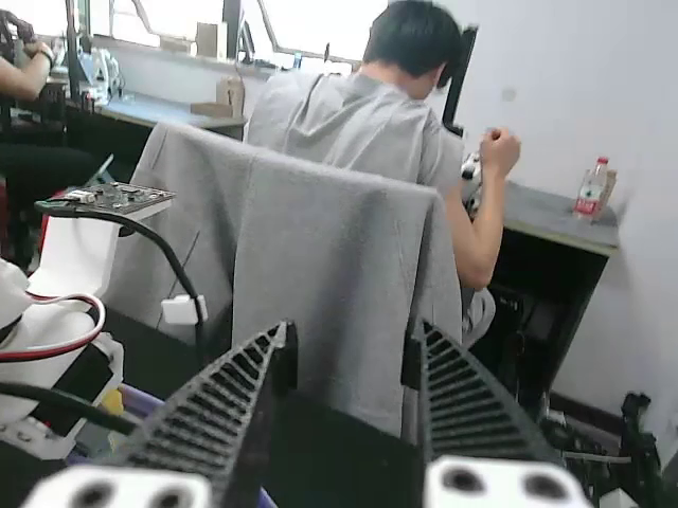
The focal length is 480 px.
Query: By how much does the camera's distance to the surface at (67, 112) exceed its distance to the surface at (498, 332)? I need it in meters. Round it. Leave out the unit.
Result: 0.5
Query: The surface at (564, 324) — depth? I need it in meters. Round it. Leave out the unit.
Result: 1.5
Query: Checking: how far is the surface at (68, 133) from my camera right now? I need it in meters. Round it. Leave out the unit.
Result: 2.1
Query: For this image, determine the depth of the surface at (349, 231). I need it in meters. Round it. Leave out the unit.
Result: 0.7
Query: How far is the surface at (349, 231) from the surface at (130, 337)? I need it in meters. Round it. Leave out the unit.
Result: 0.3
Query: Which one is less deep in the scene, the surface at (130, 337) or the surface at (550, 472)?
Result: surface at (550, 472)
